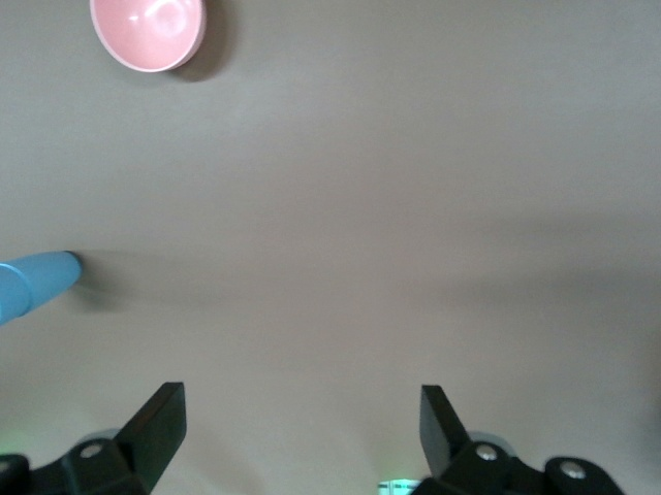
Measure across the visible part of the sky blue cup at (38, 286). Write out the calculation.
Actual size ≈ 7.1 cm
Endpoints: (29, 256), (43, 303)
Size in the image = √((43 − 29)² + (303 − 256)²) = 49 px
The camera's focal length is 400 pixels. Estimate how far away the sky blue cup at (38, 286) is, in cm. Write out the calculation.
Depth = focal length × actual size / size in the image = 400 × 7.1 / 49 = 58.0 cm
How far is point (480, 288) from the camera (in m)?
0.55
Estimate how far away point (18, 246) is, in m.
0.63
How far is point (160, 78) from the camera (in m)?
0.53
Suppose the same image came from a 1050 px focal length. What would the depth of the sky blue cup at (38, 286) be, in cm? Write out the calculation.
Depth = focal length × actual size / size in the image = 1050 × 7.1 / 49 = 152.1 cm
